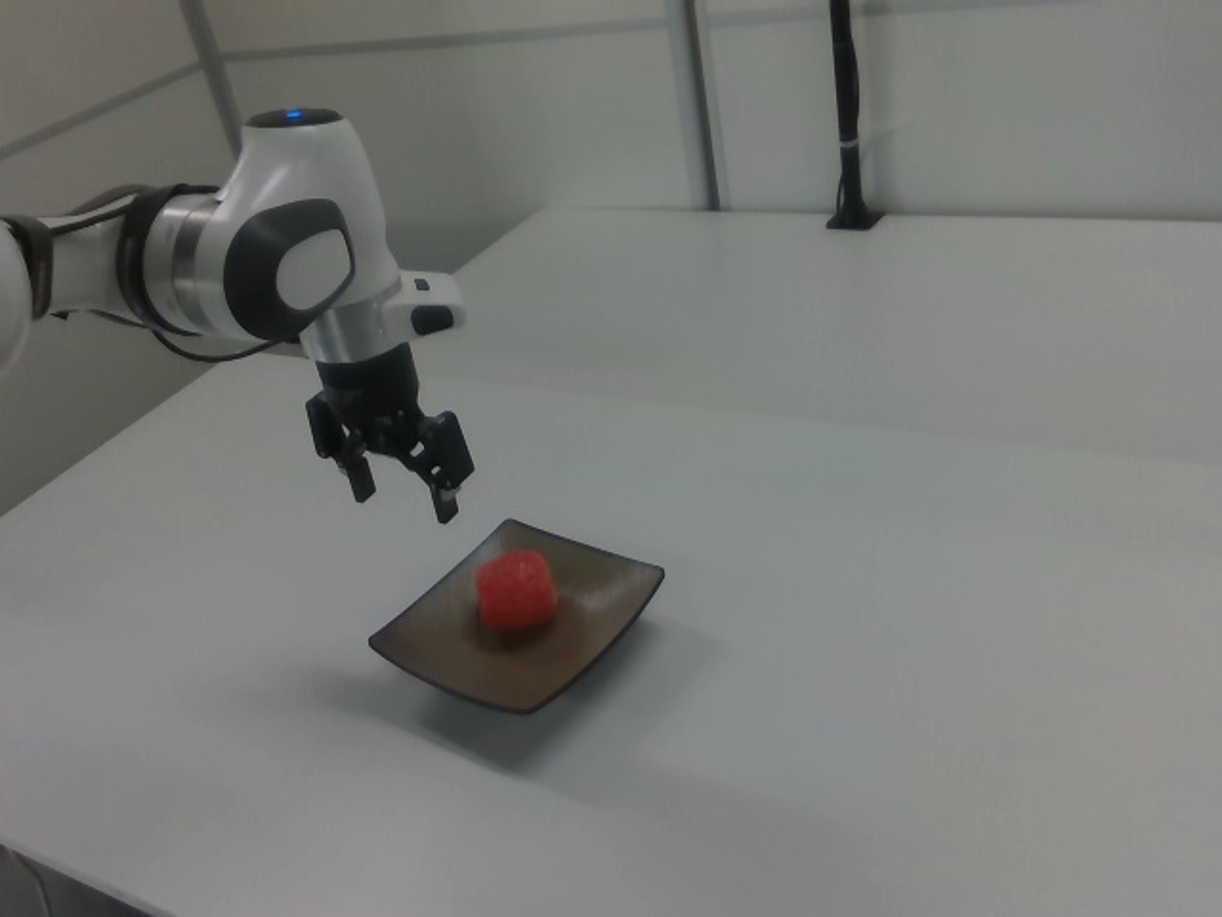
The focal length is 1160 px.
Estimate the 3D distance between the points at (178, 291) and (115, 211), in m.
0.08
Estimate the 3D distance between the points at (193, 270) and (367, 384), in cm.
18.0
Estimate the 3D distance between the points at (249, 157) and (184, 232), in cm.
7.0
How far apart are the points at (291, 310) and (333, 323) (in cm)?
8.8
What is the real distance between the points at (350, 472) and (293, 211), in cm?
29.2
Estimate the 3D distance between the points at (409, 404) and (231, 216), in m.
0.23
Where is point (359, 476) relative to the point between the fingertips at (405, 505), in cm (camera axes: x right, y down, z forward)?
-4.1, -2.5, 0.5
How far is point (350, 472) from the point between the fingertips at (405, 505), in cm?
5.5
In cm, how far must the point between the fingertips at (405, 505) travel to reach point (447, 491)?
6.5
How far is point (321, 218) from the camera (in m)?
0.79
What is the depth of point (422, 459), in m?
0.96
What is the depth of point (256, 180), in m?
0.78
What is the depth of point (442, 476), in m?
0.95
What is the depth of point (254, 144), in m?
0.79
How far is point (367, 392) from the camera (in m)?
0.91
